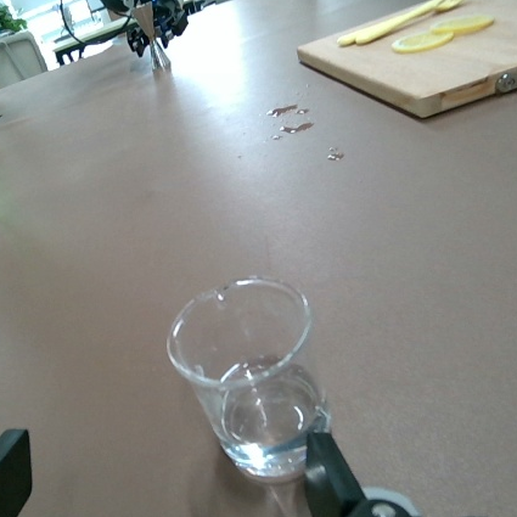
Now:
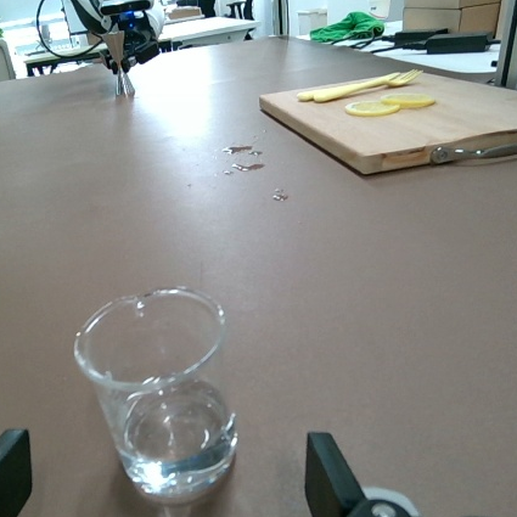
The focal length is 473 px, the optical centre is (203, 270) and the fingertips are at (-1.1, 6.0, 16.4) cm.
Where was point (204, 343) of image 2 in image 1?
[290, 329]
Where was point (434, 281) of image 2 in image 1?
[516, 227]
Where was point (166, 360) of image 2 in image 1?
[252, 346]
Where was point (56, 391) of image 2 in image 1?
[148, 382]
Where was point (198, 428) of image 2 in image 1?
[291, 408]
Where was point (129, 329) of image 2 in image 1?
[213, 322]
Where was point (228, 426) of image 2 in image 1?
[321, 404]
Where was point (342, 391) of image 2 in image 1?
[431, 356]
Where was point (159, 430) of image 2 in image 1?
[253, 413]
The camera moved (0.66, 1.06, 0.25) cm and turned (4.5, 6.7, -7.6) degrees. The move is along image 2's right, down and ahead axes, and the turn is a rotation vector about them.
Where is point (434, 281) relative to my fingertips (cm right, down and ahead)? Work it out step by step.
Same point in image 1: (516, 227)
Lens distortion: small
With the camera's turn undone = (516, 227) rotated by (-4.5, -6.7, 7.6) degrees = (442, 301)
Shift in y = 301 - 281 = 20 px
Pixels from centre = 301 - 270 = 31 px
Depth = (focal length * move down - pixels from centre * move ahead) / shift = (473 * 1.06 - 31 * 0.25) / 20 = (501.38 - 7.75) / 20 = 493.63 / 20 = 24.7 cm
Right of the camera = (x - centre x) * depth / focal length = (434 - 203) * 24.7 / 473 = 12.1 cm
Down from the camera = (y - centre y) * depth / focal length = (281 - 270) * 24.7 / 473 = 0.6 cm
From the fingertips = (right, down, depth) - fingertips = (12.1, 0.6, 24.7) - (-1.1, 6.0, 16.4) = (13.2, -5.4, 8.3) cm
Between the fingers? no
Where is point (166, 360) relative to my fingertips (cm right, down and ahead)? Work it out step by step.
Same point in image 1: (252, 346)
Lens distortion: small
With the camera's turn undone = (252, 346) rotated by (-4.5, -6.7, 7.6) degrees = (184, 386)
Shift in y = 386 - 360 = 26 px
Pixels from centre = 386 - 270 = 116 px
Depth = (focal length * move down - pixels from centre * move ahead) / shift = (473 * 1.06 - 116 * 0.25) / 26 = (501.38 - 29) / 26 = 472.38 / 26 = 18.2 cm
Right of the camera = (x - centre x) * depth / focal length = (166 - 203) * 18.2 / 473 = -1.4 cm
Down from the camera = (y - centre y) * depth / focal length = (360 - 270) * 18.2 / 473 = 3.5 cm
From the fingertips = (right, down, depth) - fingertips = (-1.4, 3.5, 18.2) - (-1.1, 6.0, 16.4) = (-0.3, -2.5, 1.8) cm
Between the fingers? no
